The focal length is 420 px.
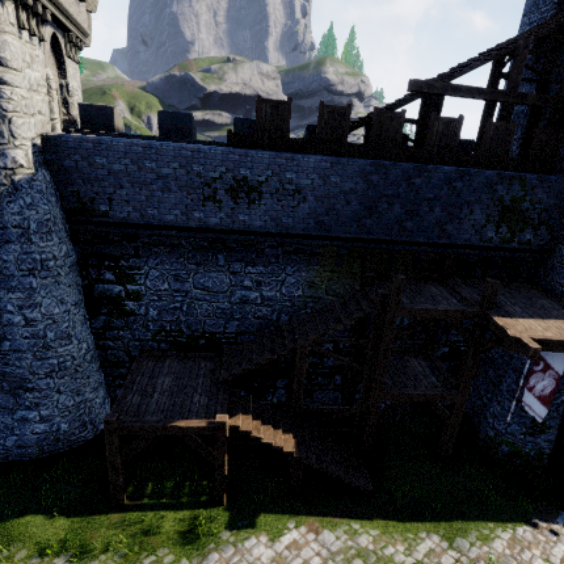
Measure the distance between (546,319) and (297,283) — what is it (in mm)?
8315

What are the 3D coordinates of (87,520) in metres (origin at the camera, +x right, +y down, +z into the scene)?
(-5.60, 6.87, 11.80)

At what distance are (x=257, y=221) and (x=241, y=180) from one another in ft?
4.69

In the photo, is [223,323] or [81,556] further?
[223,323]

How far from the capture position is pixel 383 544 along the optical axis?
1150 centimetres

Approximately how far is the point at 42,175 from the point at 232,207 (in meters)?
5.67

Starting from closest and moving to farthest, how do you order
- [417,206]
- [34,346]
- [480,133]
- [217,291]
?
[34,346], [417,206], [217,291], [480,133]

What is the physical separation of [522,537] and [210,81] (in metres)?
84.5

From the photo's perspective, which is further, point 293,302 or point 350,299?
point 293,302

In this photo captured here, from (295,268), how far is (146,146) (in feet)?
21.2

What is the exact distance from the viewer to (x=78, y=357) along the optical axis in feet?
45.8

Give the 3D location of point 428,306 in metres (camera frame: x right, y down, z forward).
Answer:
(4.55, 0.77, 12.89)

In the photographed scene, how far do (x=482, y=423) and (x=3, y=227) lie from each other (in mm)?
18139

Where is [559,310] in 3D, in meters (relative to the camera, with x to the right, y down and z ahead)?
(9.12, 0.95, 13.54)

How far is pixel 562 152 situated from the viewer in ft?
51.8

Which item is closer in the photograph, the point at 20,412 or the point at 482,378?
the point at 20,412

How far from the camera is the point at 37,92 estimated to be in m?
13.2

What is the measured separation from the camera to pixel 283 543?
11325 millimetres

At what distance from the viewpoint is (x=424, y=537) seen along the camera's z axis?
11865 mm

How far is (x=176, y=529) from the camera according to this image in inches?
462

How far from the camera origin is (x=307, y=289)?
16088 millimetres

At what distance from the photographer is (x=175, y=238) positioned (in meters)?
14.7

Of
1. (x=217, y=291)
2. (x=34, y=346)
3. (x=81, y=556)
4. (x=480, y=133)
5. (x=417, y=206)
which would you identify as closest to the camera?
(x=81, y=556)
